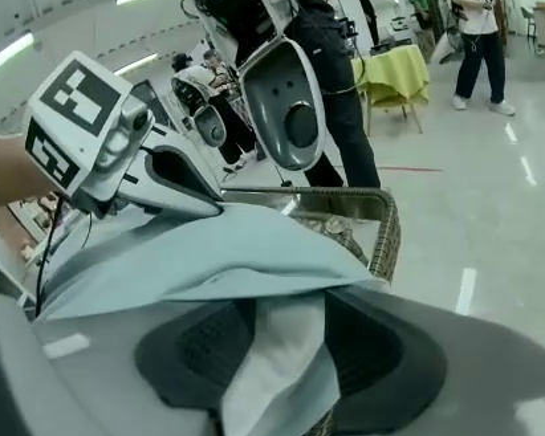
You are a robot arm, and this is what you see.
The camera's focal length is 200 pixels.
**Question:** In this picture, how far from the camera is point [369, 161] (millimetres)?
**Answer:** 788

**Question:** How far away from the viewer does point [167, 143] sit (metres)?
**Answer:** 0.18

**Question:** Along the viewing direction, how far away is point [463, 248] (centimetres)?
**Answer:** 68

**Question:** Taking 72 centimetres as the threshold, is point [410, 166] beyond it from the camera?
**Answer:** yes

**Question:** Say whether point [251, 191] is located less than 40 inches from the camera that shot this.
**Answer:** yes

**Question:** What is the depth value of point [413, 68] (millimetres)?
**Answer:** 945

